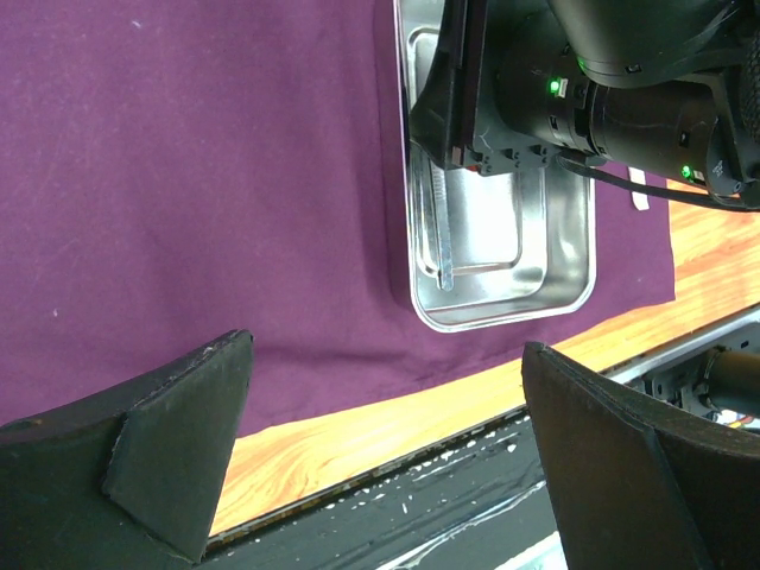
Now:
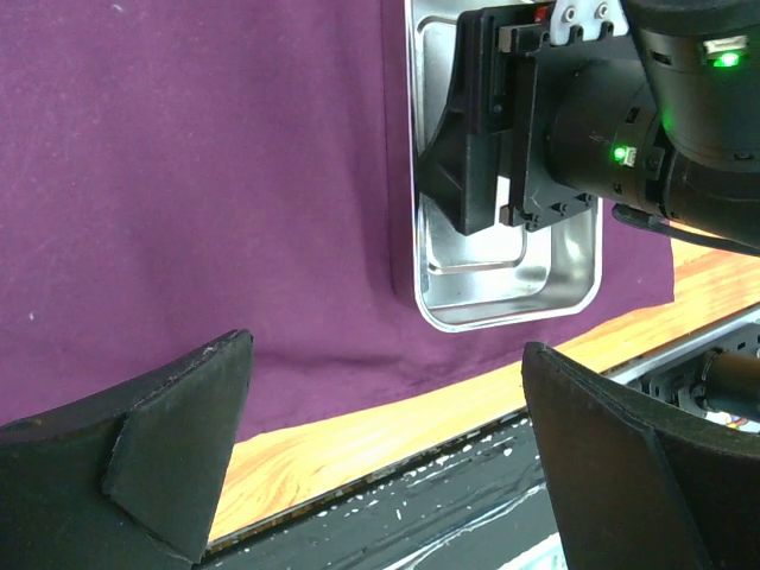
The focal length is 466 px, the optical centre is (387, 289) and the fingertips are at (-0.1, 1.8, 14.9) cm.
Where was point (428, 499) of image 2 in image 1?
[433, 493]
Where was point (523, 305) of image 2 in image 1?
[519, 305]
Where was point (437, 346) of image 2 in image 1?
[439, 343]
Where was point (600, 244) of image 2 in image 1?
[593, 243]
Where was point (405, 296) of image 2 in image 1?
[403, 298]
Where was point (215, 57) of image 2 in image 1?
[226, 68]
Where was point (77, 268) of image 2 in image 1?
[98, 268]
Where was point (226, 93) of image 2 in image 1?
[237, 102]
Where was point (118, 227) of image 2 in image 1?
[135, 228]
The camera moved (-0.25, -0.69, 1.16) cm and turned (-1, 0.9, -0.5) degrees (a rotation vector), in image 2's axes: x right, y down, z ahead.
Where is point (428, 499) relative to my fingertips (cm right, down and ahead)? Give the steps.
Match in image 1: (433, 493)
Lens distortion: small
Without the rotation = (433, 493) rotated by (1, -0.9, 0.5) degrees = (424, 483)
Disparity in y = 483 - 499 = -16 px
Pixels from centre = 483 - 289 = 194 px
Depth = (focal length × move down - pixels from centre × move ahead) / disparity = (466 × (-0.69) - 194 × 1.16) / (-16) = (-321.54 - 225.04) / (-16) = -546.58 / (-16) = 34.2 cm
Right of the camera ≈ 3.0 cm
Down from the camera ≈ 15.6 cm
Offset = (right, down, depth) - fingertips = (3.0, 15.6, 34.2) - (-0.1, 1.8, 14.9) = (3.1, 13.8, 19.3) cm
Between the fingers? no
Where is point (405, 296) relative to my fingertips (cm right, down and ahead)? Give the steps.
Match in image 1: (403, 298)
Lens distortion: small
Without the rotation = (403, 298) rotated by (1, -0.9, 0.5) degrees = (396, 290)
Disparity in x = 396 - 405 = -9 px, too small to triangulate
Depth ≈ 30.0 cm
Right of the camera = (x - centre x) × depth / focal length = (405 - 387) × 30.0 / 466 = 1.2 cm
Down from the camera = (y - centre y) × depth / focal length = (296 - 289) × 30.0 / 466 = 0.5 cm
Offset = (right, down, depth) - fingertips = (1.2, 0.5, 30.0) - (-0.1, 1.8, 14.9) = (1.3, -1.3, 15.1) cm
Between the fingers? no
